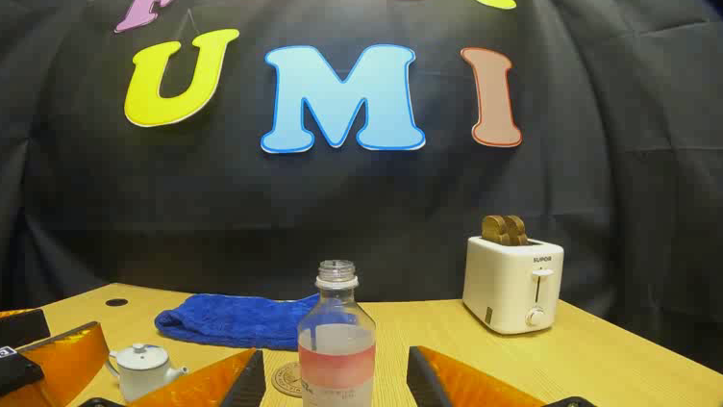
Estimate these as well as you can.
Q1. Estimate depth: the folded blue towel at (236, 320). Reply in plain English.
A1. 43.3 cm, roughly.

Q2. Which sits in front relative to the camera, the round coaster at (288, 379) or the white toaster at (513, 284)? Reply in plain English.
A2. Closer: the round coaster

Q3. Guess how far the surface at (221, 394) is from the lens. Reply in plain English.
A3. Its depth is about 8.6 cm.

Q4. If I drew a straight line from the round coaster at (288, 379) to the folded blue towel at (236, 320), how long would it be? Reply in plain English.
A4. Looks like 17.3 cm.

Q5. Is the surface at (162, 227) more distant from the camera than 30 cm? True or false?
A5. True

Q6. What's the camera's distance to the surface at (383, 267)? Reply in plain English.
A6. Depth: 65.4 cm.

